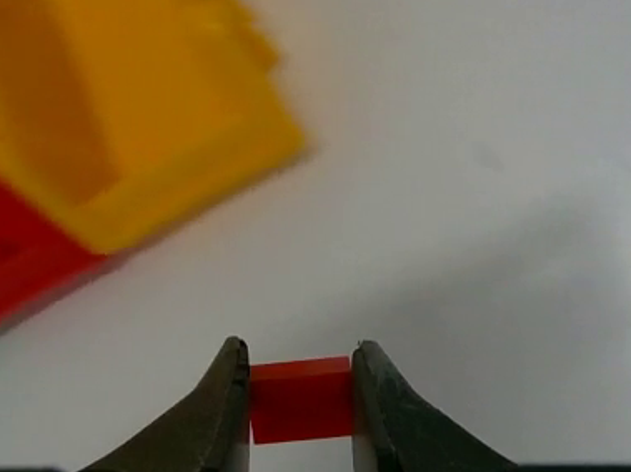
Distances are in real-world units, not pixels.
* **pixel (550, 409) ↔ pixel (327, 308) distance:** 108 mm
* **pixel (327, 308) z distance from camera:** 311 mm
* **pixel (144, 331)/pixel (620, 276) farther from lens:** pixel (144, 331)
* **dist pixel (144, 331) to pixel (570, 7):** 258 mm
* **depth diff pixel (157, 333) - pixel (570, 7):** 69 mm
* **depth at pixel (550, 409):** 272 mm
* **camera-to-pixel (297, 459) distance:** 313 mm
* **pixel (620, 276) to pixel (297, 459) straight line:** 168 mm
